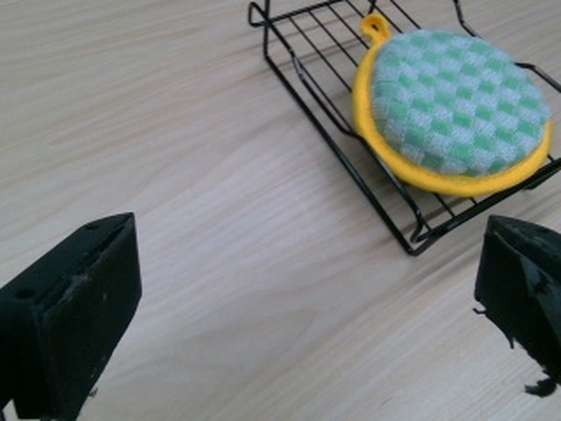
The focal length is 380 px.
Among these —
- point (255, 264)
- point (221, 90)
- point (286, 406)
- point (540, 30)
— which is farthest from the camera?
point (540, 30)

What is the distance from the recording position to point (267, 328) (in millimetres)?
214

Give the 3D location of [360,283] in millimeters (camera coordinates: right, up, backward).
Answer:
(48, -44, -231)

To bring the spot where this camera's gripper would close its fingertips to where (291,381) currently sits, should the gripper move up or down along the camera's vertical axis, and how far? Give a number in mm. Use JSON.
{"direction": "down", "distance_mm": 84}

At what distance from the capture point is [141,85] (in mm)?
290

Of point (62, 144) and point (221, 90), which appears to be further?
point (221, 90)

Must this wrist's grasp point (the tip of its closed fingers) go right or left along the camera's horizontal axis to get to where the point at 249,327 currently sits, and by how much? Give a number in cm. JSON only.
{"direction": "left", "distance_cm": 2.5}

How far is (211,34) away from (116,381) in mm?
271

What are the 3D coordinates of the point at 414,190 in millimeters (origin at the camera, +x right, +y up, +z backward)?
(92, 14, -263)

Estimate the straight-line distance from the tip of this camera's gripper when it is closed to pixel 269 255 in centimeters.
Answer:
12.3

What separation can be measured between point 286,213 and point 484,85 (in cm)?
14.0

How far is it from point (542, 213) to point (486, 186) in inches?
3.55

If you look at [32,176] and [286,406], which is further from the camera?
[32,176]

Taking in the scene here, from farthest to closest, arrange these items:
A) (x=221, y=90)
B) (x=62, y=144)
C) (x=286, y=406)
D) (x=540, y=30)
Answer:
(x=540, y=30) > (x=221, y=90) > (x=62, y=144) > (x=286, y=406)

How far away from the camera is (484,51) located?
23.6 centimetres

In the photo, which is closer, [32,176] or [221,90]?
[32,176]

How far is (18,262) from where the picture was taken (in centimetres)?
22.1

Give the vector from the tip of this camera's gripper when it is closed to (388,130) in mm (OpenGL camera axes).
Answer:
(53, 52, -99)

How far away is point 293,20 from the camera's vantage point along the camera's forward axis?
1.085 ft

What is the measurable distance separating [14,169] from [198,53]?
162 millimetres

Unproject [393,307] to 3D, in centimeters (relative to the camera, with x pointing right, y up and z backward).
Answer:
(6.7, -5.7, -22.6)

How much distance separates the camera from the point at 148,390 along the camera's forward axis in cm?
19.6

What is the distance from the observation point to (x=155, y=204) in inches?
9.63

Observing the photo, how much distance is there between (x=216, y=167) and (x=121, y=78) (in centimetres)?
11.2

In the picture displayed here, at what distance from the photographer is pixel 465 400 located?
205 millimetres

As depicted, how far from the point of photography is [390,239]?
0.245 metres

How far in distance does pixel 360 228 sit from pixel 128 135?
173 millimetres
